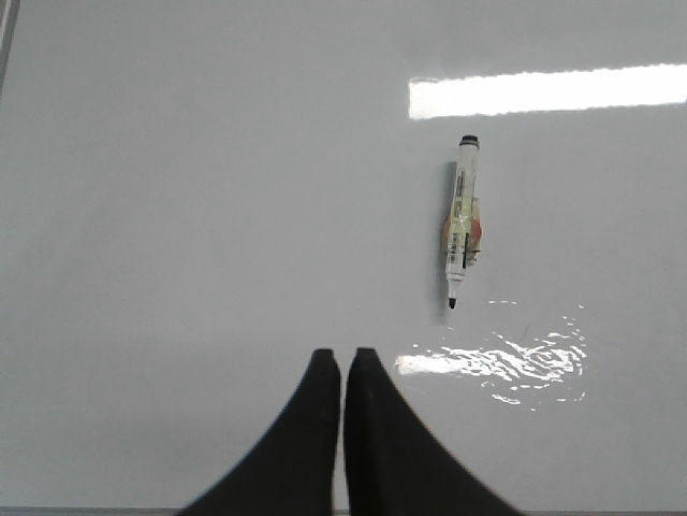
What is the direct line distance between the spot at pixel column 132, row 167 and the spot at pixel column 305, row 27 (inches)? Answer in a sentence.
The actual distance between the spot at pixel column 132, row 167 and the spot at pixel column 305, row 27 is close to 8 inches.
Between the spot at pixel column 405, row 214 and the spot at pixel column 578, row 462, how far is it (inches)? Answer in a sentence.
The distance from the spot at pixel column 578, row 462 to the spot at pixel column 405, row 214 is 9 inches.
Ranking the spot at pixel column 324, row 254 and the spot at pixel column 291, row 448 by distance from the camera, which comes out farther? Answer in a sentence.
Of the two, the spot at pixel column 324, row 254 and the spot at pixel column 291, row 448, the farther is the spot at pixel column 324, row 254.
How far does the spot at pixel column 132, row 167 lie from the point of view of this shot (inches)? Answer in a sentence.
Along the camera's viewing axis, the spot at pixel column 132, row 167 is 18 inches out.
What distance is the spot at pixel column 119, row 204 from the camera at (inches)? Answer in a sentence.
In this image, the depth of the spot at pixel column 119, row 204 is roughly 17 inches.
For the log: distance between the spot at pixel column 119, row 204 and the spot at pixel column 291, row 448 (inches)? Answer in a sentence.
The distance separating the spot at pixel column 119, row 204 and the spot at pixel column 291, row 448 is roughly 16 inches.
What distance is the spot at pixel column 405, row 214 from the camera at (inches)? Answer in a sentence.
Judging by eye, the spot at pixel column 405, row 214 is 17 inches from the camera.
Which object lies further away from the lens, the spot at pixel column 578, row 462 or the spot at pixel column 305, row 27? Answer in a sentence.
Given the spot at pixel column 578, row 462 and the spot at pixel column 305, row 27, the farther one from the lens is the spot at pixel column 305, row 27.
